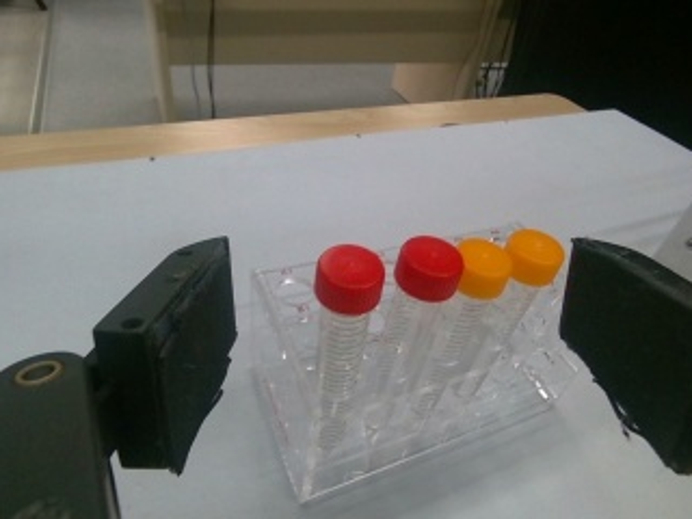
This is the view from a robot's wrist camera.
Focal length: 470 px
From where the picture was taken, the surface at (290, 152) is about 0.442 m away.
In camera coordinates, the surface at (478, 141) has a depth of 0.509 m.
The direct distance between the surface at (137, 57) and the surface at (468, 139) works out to 2.418 m.
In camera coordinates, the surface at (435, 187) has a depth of 0.428 m.
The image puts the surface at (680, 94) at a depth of 1.026 m.
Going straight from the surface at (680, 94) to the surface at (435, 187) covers 0.940 m.
